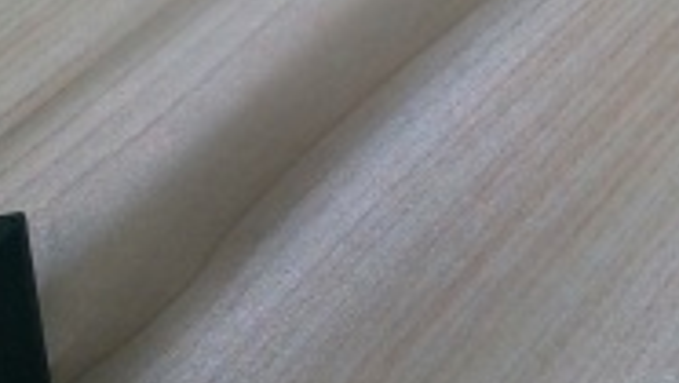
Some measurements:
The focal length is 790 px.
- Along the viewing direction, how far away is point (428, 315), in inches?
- 3.8 in
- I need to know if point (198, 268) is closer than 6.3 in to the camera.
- yes
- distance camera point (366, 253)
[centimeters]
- 10.0 cm
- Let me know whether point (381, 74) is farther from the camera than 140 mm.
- no
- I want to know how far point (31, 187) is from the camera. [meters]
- 0.105 m
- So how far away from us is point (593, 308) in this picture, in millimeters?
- 97 mm
